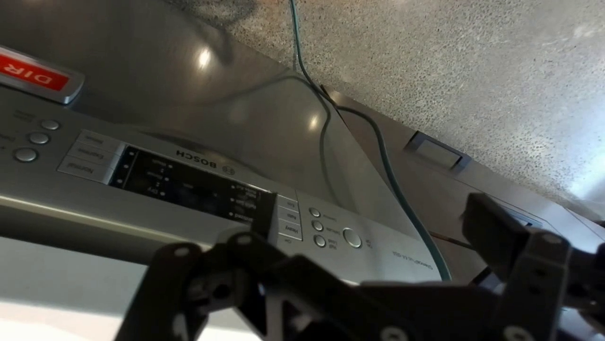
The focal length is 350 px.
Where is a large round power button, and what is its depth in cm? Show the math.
Pixel: (352, 237)
Endpoints: (343, 229), (361, 247)
Size in the image = √((361 - 343)² + (247 - 229)²) = 25 px
Physical size ≈ 2.3 cm
Distance from the camera = focal length × physical size / size in the image = 350 × 2.3 / 25 = 32.2 cm
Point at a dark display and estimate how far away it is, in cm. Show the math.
Pixel: (185, 185)
Endpoints: (117, 165), (255, 205)
Size in the image = √((255 - 117)² + (205 - 165)²) = 144 px
Physical size ≈ 10.7 cm
Distance from the camera = focal length × physical size / size in the image = 350 × 10.7 / 144 = 26.0 cm
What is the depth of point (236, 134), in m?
0.427
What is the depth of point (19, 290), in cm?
17.3
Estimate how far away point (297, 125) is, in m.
0.574
